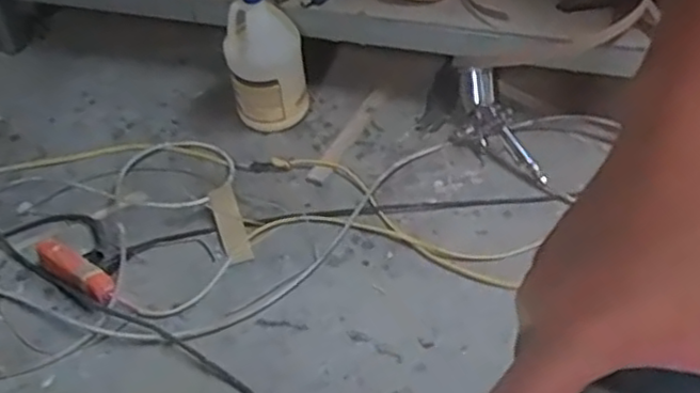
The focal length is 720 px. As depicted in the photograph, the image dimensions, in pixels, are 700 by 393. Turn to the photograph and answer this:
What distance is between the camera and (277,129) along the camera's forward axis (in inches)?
58.19

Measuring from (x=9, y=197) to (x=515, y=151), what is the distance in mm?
956

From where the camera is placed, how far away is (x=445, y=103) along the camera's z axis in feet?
4.968

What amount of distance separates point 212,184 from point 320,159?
0.696 ft

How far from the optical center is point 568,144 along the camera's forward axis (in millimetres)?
1406

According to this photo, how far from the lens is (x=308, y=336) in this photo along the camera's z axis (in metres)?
1.149

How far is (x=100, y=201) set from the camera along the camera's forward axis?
4.377ft

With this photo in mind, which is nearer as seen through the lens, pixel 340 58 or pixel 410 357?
pixel 410 357

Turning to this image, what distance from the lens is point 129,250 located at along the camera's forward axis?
4.124 feet

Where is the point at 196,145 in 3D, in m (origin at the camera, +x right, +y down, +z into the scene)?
(-0.308, -0.102, 1.453)

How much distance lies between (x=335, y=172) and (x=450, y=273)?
1.017 ft

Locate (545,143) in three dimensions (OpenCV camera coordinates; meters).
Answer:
(0.384, -0.103, 1.416)

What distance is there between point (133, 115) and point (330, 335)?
0.673 metres

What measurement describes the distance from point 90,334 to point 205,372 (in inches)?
8.06

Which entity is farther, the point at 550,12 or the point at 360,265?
the point at 550,12

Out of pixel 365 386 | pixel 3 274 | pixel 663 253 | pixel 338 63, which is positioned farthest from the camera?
pixel 338 63

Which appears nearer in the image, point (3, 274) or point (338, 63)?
point (3, 274)

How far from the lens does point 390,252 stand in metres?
1.264

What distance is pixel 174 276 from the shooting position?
1.227 metres

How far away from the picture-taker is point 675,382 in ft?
0.807

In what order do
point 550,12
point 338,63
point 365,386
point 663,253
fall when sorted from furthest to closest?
point 338,63
point 550,12
point 365,386
point 663,253

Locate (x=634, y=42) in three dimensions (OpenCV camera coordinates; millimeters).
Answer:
(515, -279, 1309)

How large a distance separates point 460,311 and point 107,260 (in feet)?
1.956
